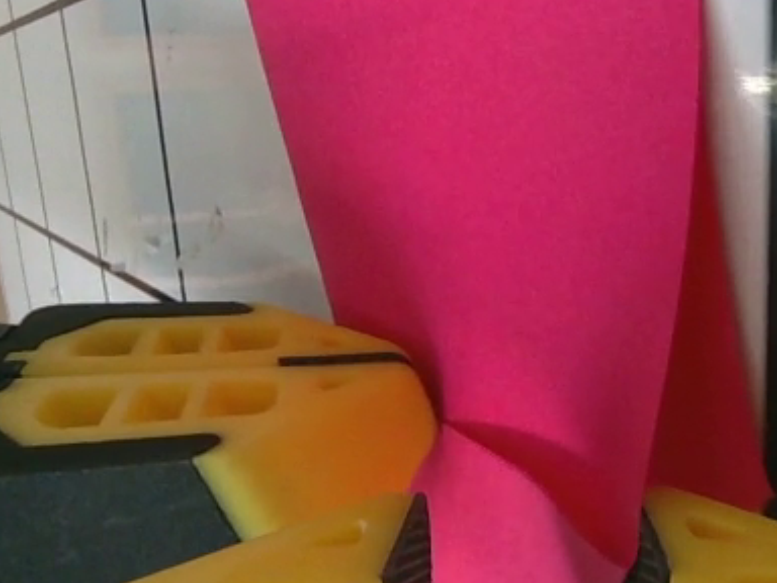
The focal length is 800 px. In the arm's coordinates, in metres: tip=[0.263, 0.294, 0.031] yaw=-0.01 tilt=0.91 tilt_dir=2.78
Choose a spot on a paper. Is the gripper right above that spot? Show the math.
Paper: at (488, 110)
Where the gripper would land: (625, 485)
Offset right in the image ≈ -0.025 m
Offset up in the image ≈ 0.048 m
Image right, in the arm's axes = (cos(yaw), sin(yaw)) = (cos(-0.01), sin(-0.01)) = (1.000, -0.010)
Image up, in the arm's axes = (-sin(yaw), cos(yaw)) = (0.010, 1.000)
Move = offset right · image right + offset up · image up = -0.025 · (1.000, -0.010) + 0.048 · (0.010, 1.000) = (-0.025, 0.048) m
New position = tip + move = (0.263, 0.294) + (-0.025, 0.048) = (0.238, 0.342) m
Distance to move = √((-0.025)² + 0.048²) = 0.054 m
Lined up (within 0.02 m)? 0.054 ≥ 0.02, so no
